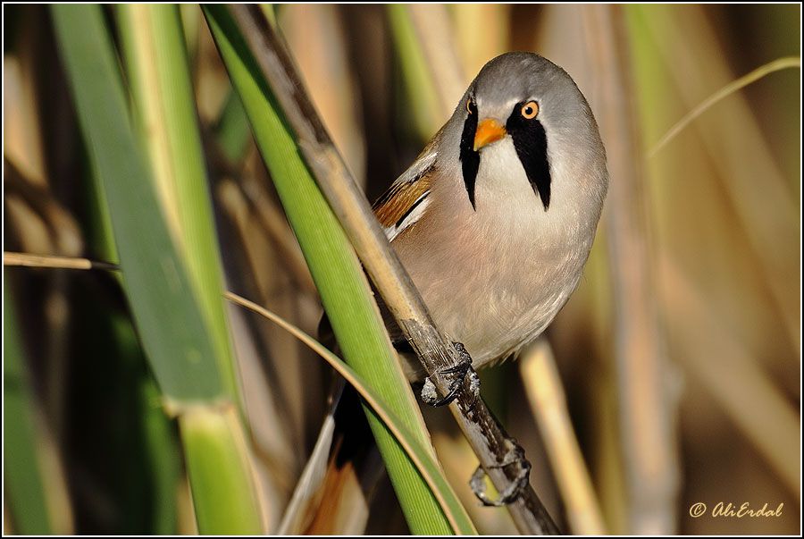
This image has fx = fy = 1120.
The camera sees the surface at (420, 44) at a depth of 0.229 m.
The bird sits 0.228 m from the camera.
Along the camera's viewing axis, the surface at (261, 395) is 0.264 m out.
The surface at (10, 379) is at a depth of 0.226 m.
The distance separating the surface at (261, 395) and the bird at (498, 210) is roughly 0.076 m.
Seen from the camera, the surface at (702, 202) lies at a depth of 0.297 m.
